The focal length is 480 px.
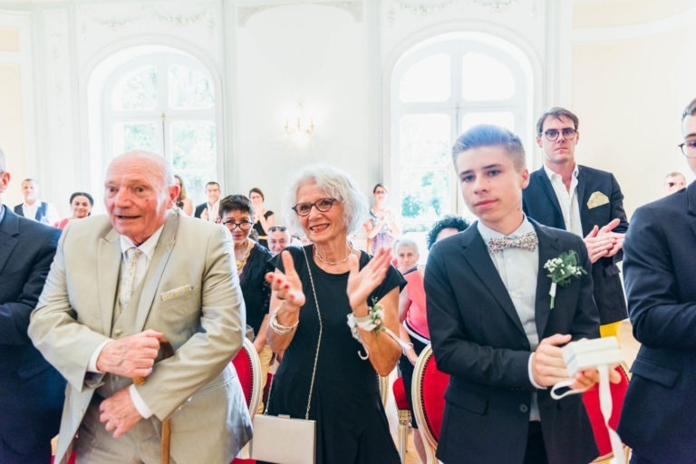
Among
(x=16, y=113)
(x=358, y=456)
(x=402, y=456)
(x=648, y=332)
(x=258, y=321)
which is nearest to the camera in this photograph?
(x=648, y=332)

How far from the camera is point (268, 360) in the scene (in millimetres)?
2807

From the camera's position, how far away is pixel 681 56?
6.24m

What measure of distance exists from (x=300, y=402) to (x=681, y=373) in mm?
1225

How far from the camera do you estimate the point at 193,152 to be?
8.32 meters

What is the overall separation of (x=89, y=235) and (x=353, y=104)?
5994mm

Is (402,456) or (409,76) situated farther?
(409,76)

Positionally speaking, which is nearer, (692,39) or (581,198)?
(581,198)

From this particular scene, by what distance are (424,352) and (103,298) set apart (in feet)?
3.93

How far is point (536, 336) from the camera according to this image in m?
1.40

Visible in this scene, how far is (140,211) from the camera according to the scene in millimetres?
1518

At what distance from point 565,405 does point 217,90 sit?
7.10m

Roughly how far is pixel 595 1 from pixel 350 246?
6.72 meters

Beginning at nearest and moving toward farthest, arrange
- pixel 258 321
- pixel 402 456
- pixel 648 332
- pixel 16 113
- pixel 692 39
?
pixel 648 332 < pixel 402 456 < pixel 258 321 < pixel 692 39 < pixel 16 113

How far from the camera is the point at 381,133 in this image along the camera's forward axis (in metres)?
7.18

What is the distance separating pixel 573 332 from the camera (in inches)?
55.7

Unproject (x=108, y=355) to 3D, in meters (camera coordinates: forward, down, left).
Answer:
(1.39, 0.36, 0.70)

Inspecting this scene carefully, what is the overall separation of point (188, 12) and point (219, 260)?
705 cm

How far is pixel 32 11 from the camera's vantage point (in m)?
7.52

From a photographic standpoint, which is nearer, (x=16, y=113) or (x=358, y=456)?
(x=358, y=456)

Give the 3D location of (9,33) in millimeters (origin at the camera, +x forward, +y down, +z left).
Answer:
(7551, -3149, 5358)

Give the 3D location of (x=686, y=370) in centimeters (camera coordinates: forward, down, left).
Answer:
(142, 41, -101)

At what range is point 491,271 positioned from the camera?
1.42m
